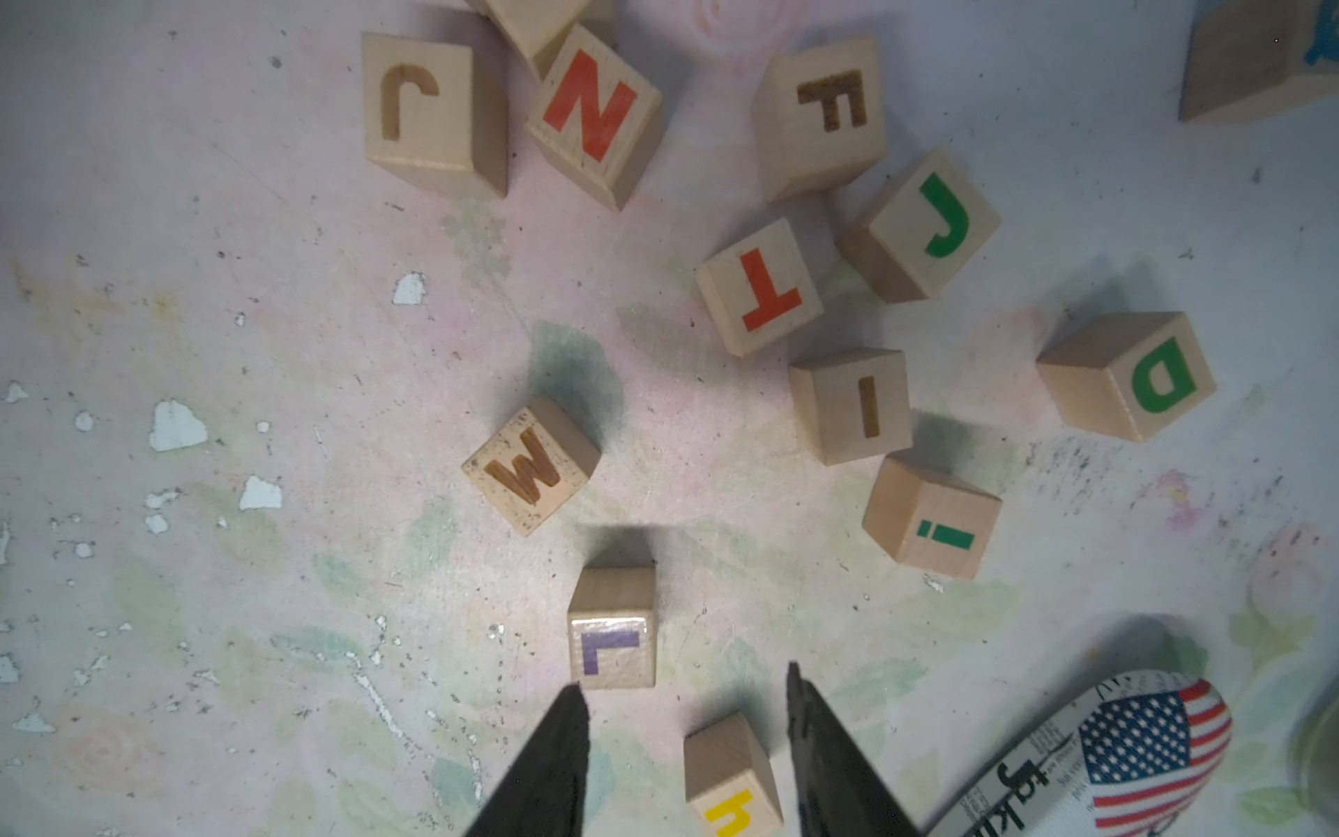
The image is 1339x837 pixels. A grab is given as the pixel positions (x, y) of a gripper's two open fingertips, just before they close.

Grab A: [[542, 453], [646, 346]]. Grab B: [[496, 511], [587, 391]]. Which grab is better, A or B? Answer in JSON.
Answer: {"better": "B", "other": "finger_hits_object"}

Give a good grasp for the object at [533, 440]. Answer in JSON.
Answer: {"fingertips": [[465, 388], [600, 527]]}

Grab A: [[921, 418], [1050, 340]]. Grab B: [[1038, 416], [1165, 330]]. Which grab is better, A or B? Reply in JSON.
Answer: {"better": "B", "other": "finger_hits_object"}

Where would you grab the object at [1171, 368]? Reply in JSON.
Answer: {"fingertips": [[1071, 289], [1122, 455]]}

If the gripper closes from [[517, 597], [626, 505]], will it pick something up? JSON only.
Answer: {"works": false, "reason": "slips"}

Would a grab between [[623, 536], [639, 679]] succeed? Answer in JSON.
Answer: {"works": true}

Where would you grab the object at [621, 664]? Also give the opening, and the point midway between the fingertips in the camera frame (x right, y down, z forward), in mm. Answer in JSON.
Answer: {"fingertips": [[550, 612], [684, 609]], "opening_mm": 52, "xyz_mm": [-23, 65, 185]}

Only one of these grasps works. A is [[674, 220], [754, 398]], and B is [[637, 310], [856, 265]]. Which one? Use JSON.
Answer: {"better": "A", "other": "blocked"}

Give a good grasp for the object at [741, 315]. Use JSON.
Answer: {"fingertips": [[680, 331], [816, 257]]}

